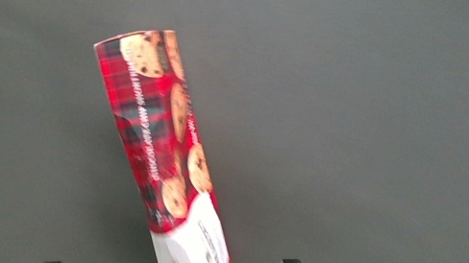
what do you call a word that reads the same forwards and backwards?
it's called a palindrome.
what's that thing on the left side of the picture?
a red plaid cookie box
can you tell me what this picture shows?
a long red and white box with a plaid pattern and pictures of cookies is on a plain dark grey surface.
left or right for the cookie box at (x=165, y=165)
left
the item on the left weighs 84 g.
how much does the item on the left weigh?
84 g
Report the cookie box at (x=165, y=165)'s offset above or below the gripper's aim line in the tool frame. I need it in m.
0.016 m up
